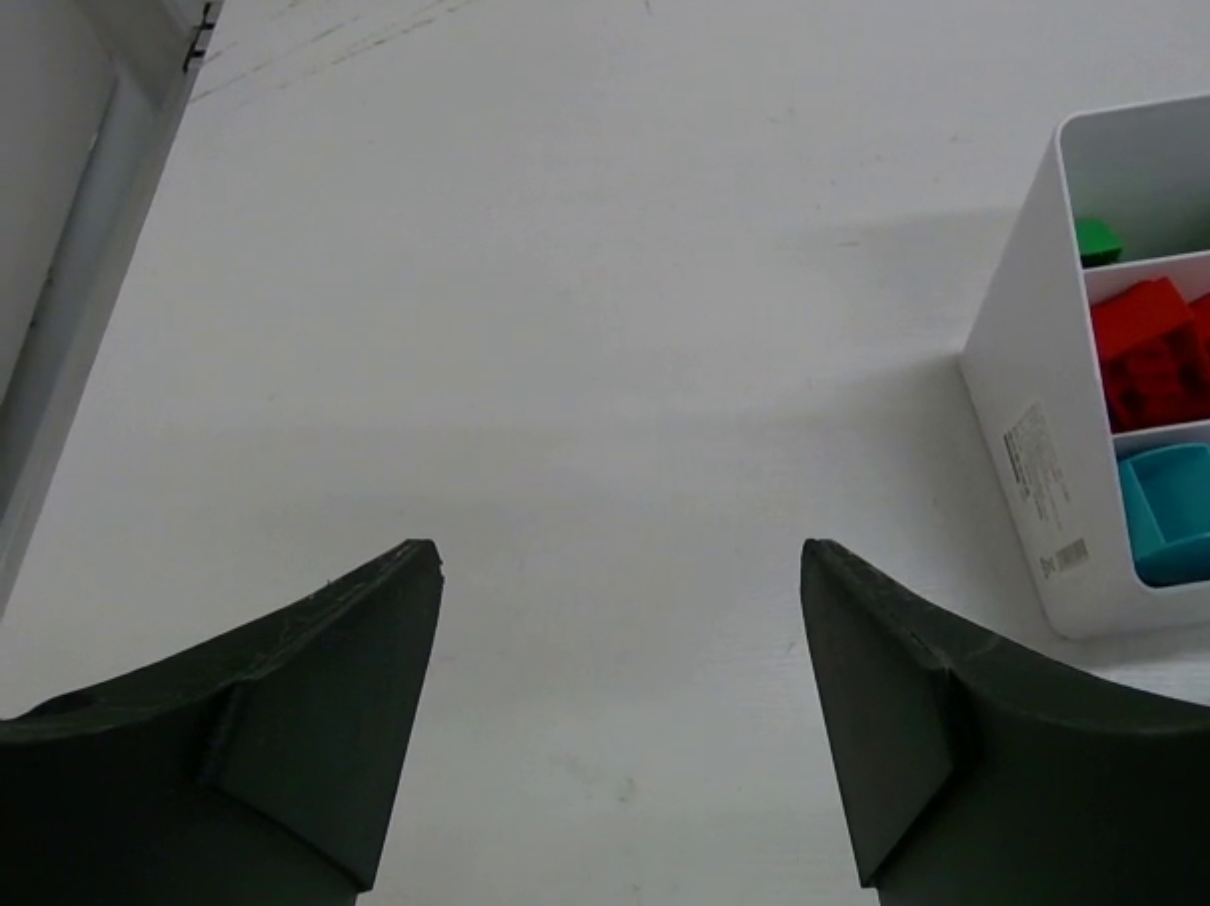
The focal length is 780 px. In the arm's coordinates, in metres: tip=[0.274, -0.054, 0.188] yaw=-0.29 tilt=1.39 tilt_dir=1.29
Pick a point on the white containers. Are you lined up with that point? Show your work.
White containers: pixel (1033, 412)
Spot straight below the gripper: (659, 730)
Offset right in the picture ≈ 0.147 m
Offset up in the picture ≈ 0.104 m
Picture right, in the arm's axes = (cos(yaw), sin(yaw)) = (cos(-0.29), sin(-0.29)) = (0.958, -0.286)
Picture up, in the arm's axes = (-sin(yaw), cos(yaw)) = (0.286, 0.958)
Move = offset right * picture right + offset up * picture up = 0.147 * (0.958, -0.286) + 0.104 * (0.286, 0.958) = (0.171, 0.058) m
New position = tip + move = (0.274, -0.054) + (0.171, 0.058) = (0.445, 0.004) m
Length of the move = sqrt(0.171^2 + 0.058^2) = 0.181 m
Lined up (within 0.02 m)? 0.181 >= 0.02, so no
